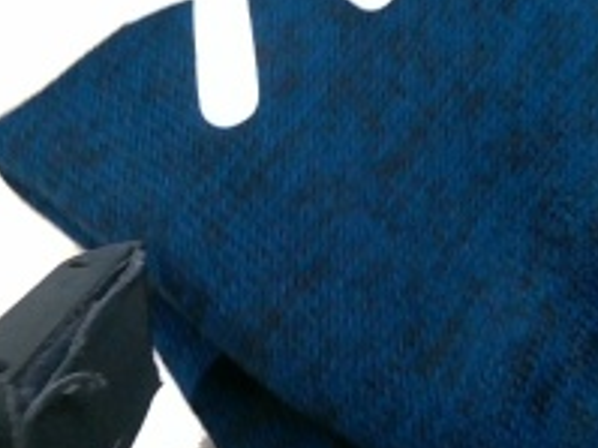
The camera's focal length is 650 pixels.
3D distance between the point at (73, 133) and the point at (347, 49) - 2 inches
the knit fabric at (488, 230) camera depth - 4 inches
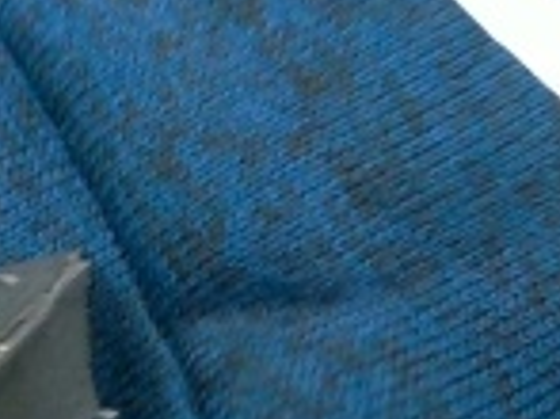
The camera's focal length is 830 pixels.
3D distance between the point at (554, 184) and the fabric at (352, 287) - 1 inch
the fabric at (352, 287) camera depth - 4 inches
